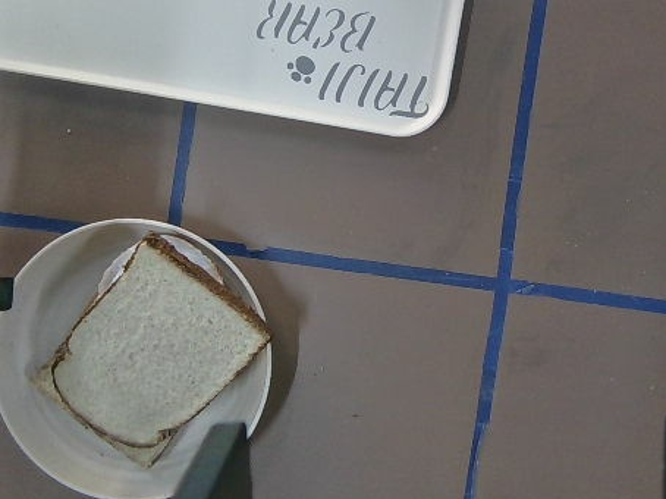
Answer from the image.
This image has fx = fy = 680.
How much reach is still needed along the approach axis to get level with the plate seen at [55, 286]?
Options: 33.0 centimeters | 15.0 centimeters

33.0 centimeters

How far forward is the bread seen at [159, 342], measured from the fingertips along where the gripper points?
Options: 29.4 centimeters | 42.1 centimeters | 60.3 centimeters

29.4 centimeters

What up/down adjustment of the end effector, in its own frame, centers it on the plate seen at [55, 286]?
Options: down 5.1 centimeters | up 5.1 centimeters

down 5.1 centimeters

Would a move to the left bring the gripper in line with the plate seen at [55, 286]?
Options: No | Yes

Yes

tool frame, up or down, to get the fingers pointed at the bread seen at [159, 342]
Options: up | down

down

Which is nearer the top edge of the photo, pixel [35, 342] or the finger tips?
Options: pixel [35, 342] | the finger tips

pixel [35, 342]

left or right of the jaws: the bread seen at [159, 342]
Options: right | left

left

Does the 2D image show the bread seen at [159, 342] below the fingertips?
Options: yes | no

no

